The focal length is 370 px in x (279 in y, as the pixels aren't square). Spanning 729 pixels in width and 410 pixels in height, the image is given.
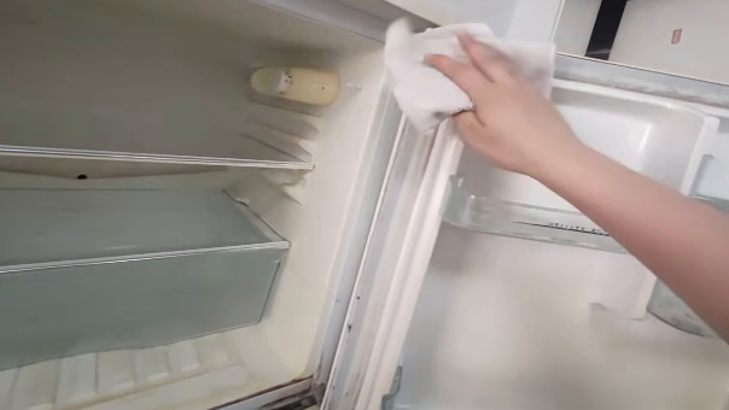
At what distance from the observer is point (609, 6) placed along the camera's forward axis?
1093 millimetres

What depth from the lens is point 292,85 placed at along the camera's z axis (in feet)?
1.587

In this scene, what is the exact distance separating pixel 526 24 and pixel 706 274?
4.446ft

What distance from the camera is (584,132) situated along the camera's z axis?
1.067 ft

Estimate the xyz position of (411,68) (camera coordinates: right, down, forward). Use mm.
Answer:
(33, -136, 264)

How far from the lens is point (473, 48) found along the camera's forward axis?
256mm

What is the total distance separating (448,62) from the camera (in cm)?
25.0

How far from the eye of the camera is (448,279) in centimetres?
41.8

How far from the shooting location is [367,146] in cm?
41.8

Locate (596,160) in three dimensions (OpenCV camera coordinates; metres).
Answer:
(0.143, -0.035, 0.208)

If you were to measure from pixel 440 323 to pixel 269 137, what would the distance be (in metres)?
0.442

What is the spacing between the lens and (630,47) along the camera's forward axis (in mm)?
1123

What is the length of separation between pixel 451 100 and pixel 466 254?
23.6cm

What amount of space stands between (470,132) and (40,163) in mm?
752

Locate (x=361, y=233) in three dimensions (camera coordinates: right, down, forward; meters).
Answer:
(-0.001, 0.041, 0.455)

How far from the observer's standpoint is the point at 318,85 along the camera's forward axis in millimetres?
466
